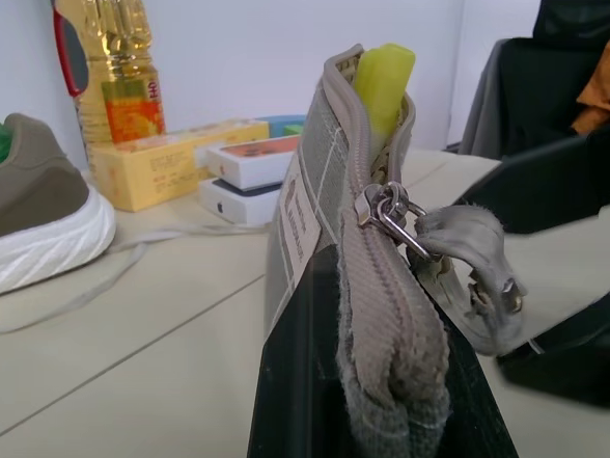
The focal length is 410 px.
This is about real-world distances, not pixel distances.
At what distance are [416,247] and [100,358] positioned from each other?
0.21 m

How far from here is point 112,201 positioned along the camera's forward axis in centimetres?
42.4

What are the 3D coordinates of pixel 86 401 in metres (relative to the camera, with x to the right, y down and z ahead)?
(-0.104, 0.082, 0.195)

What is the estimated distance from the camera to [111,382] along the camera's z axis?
0.21m

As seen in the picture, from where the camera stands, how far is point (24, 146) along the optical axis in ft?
0.92

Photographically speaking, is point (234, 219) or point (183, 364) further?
point (234, 219)

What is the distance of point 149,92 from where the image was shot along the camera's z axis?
492 millimetres

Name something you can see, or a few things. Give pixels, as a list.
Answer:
- yellow highlighter (385,87)

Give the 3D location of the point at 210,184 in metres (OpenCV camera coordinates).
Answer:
(-0.096, -0.045, 0.414)

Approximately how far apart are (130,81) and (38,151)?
0.22 meters

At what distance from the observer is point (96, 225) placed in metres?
0.32

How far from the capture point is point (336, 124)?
0.11 metres

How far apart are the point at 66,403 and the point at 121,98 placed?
0.37 meters

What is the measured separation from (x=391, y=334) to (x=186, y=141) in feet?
1.42

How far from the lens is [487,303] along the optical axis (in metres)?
0.07

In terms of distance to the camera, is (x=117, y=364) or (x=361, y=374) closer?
(x=361, y=374)

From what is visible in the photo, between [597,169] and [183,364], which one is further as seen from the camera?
[183,364]

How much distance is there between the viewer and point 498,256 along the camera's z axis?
0.07 m
